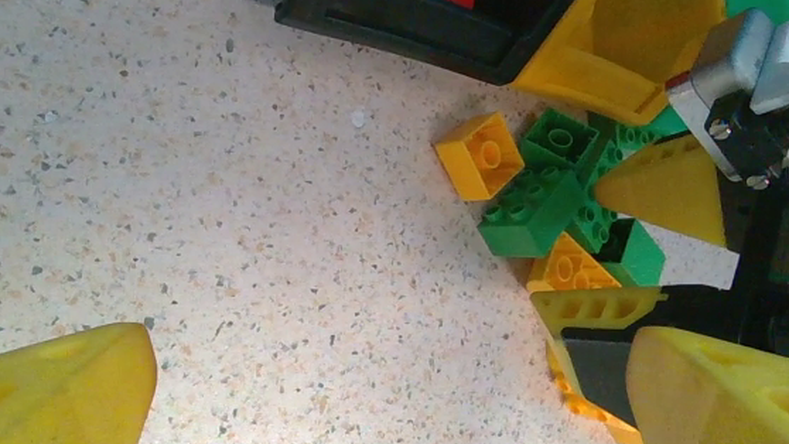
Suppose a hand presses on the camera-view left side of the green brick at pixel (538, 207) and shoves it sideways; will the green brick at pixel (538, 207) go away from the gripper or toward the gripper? away from the gripper
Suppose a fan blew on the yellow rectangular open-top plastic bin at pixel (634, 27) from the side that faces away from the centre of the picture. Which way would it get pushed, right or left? left
